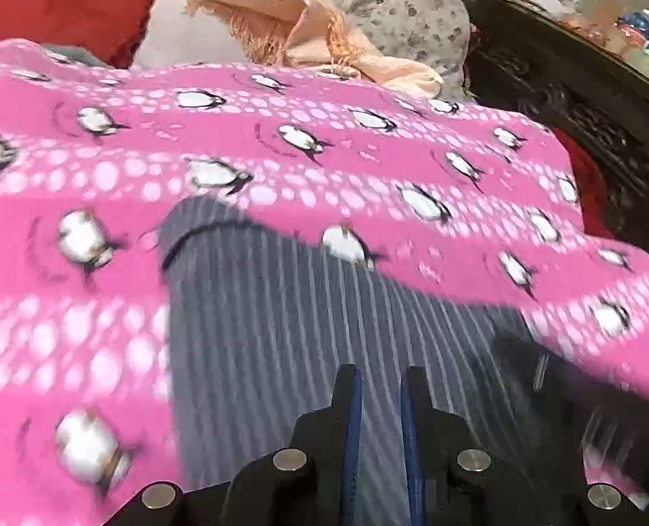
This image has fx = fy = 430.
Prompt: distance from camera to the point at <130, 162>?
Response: Roughly 29.0cm.

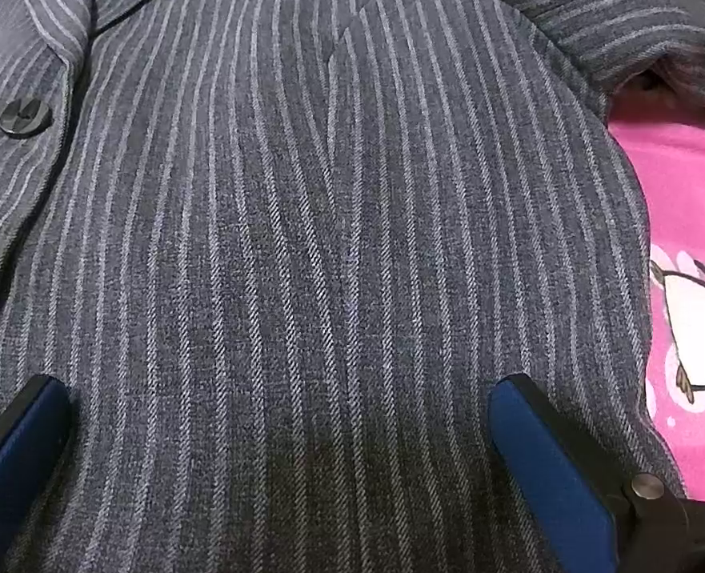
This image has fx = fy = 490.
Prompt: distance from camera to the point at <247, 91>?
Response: Roughly 14.5cm.

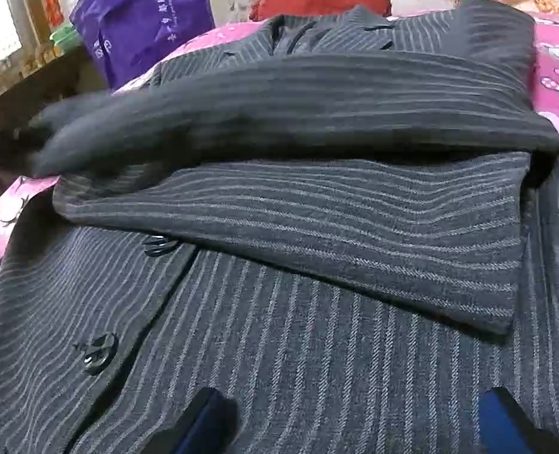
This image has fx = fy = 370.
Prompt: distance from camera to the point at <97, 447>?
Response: Roughly 9.9cm.

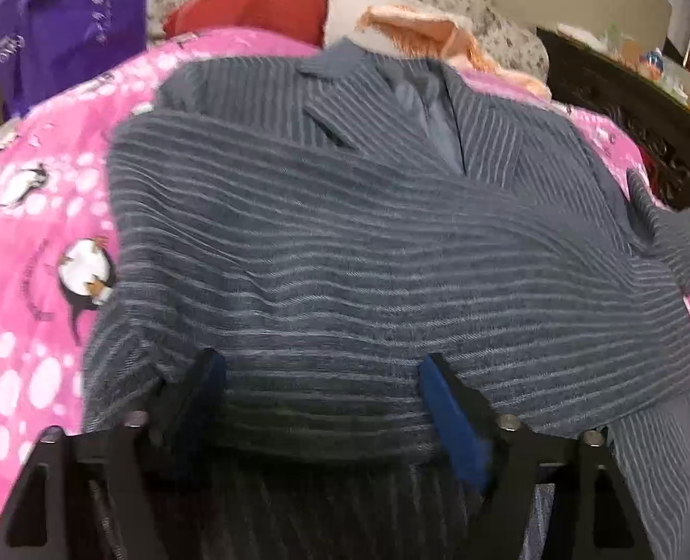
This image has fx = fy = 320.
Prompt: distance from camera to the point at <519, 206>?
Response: Roughly 18.3cm.

